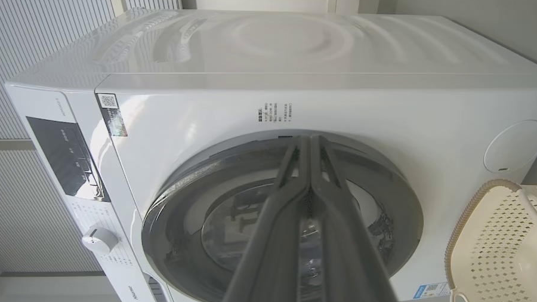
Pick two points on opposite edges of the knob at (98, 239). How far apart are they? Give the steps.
Physical span ≈ 5.2 cm
Opposite edges: (85, 233), (113, 247)
Span in pixels = sqrt((113 - 85)^2 + (247 - 233)^2) = 31 px
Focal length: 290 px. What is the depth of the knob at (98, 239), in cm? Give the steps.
Distance = focal length * physical span / span in pixels = 290 * 5.2 / 31 = 48.6 cm
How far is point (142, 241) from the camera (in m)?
0.450
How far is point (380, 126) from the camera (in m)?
0.421
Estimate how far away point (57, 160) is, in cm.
43.2
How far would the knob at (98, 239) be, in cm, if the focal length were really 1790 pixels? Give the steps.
Distance = focal length * physical span / span in pixels = 1790 * 5.2 / 31 = 300.3 cm
